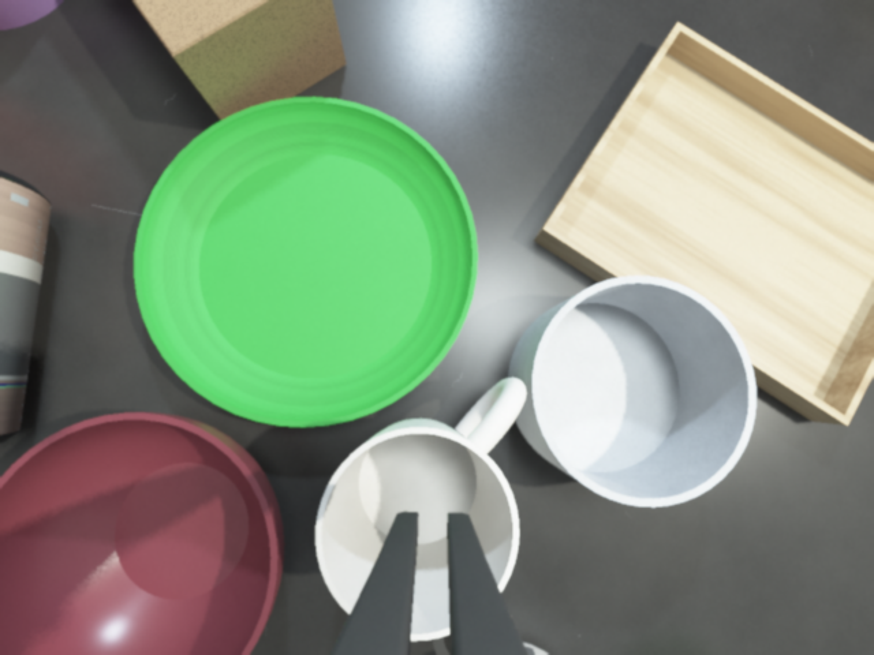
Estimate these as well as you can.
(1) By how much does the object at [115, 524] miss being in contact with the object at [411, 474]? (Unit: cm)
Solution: 2.3
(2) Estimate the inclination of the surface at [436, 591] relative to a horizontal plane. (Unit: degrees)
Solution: 87
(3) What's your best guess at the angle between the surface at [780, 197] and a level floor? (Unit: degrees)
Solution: 0
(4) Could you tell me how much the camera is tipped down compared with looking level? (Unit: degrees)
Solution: 83
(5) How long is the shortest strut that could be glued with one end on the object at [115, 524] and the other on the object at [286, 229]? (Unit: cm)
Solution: 1.0
